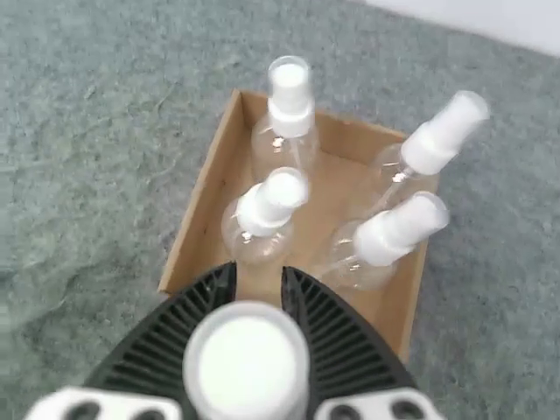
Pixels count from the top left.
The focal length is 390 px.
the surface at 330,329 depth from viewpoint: 4.0 inches
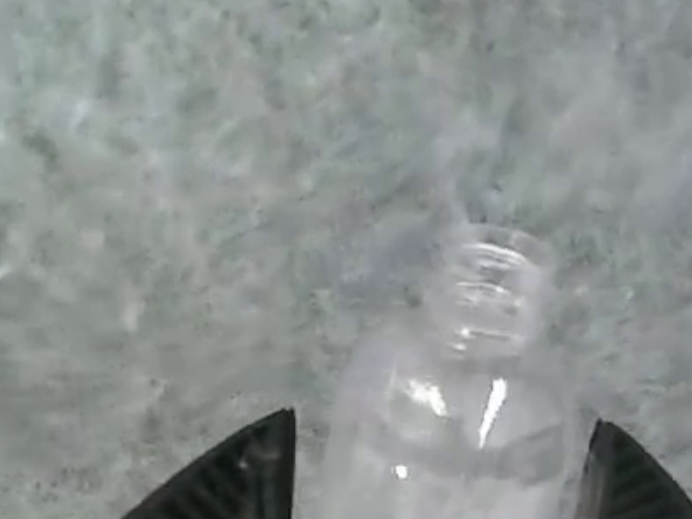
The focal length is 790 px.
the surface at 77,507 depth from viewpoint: 7.0 inches
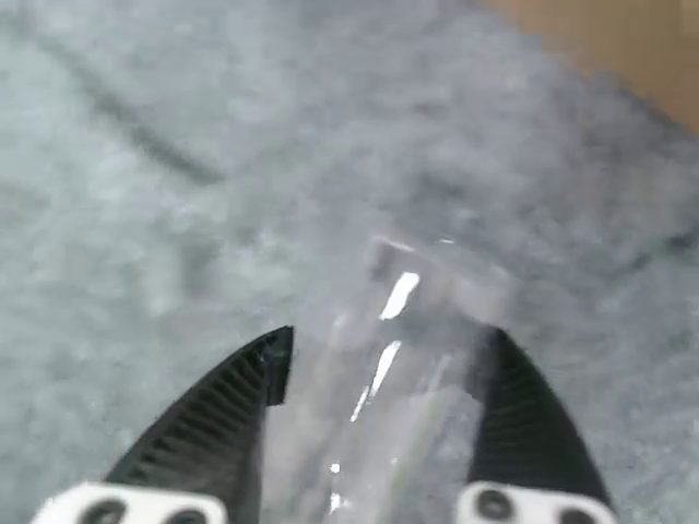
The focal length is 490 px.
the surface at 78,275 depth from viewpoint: 5.4 inches
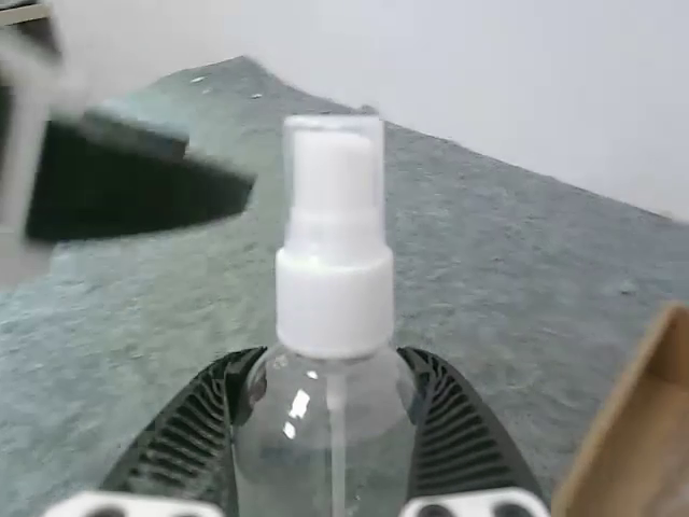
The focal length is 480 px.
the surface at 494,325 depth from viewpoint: 11.7 inches
